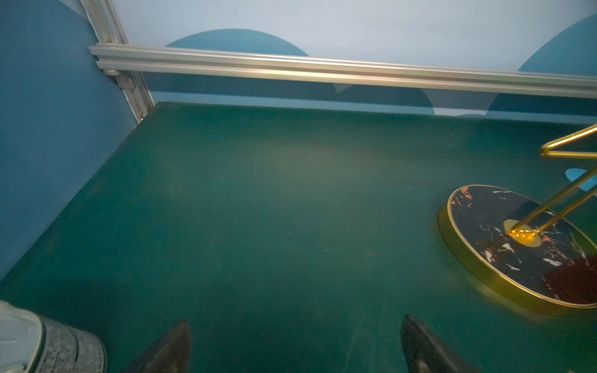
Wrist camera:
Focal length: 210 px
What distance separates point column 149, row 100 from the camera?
About 16.8 inches from the camera.
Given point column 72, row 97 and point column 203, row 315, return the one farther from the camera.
Looks like point column 72, row 97.
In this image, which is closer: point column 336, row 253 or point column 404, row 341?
It looks like point column 404, row 341 is nearer.
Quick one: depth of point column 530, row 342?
The camera is 7.0 inches from point column 530, row 342.
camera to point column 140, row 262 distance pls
7.8 inches or so.
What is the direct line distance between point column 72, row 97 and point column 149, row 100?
My estimate is 4.9 inches.
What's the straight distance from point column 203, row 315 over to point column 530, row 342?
About 11.0 inches.
